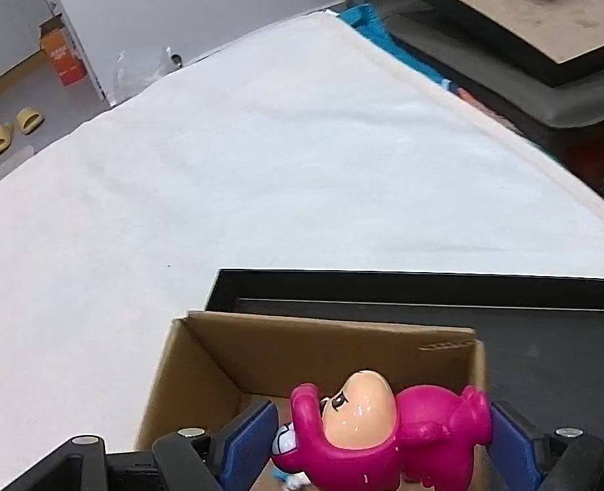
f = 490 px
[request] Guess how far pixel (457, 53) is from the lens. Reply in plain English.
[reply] It's about 57.4 cm away.
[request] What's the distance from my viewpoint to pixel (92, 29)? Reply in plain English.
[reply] Pixel (92, 29) sits about 133.4 cm away.
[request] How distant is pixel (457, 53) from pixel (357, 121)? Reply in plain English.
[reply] About 21.0 cm, straight-line.
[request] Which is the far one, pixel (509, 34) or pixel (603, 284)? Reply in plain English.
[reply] Pixel (509, 34) is deeper.
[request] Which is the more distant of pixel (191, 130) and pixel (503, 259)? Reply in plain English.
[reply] Pixel (191, 130) is farther.
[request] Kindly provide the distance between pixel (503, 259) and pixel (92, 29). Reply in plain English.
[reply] Somewhere around 146.6 cm.
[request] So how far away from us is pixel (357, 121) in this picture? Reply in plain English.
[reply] Approximately 47.7 cm.
